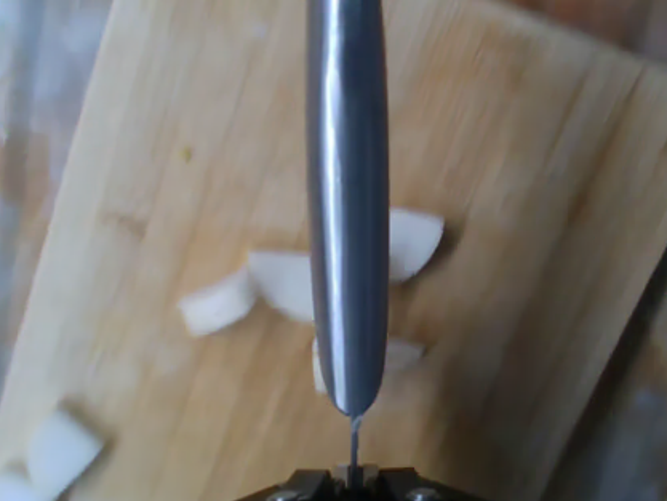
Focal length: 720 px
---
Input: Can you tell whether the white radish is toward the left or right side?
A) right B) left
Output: B
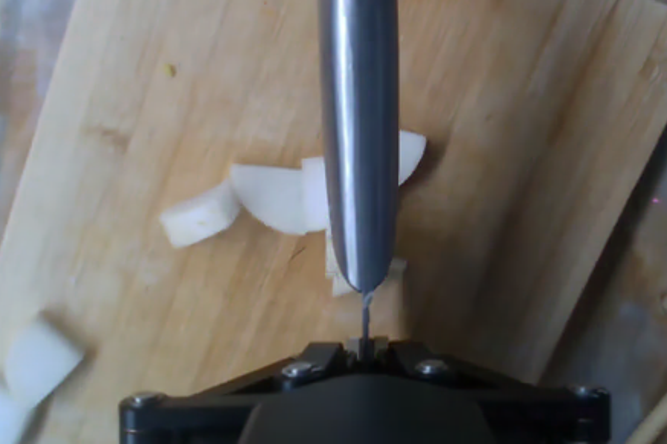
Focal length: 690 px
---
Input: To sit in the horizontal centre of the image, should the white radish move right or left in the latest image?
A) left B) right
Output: B
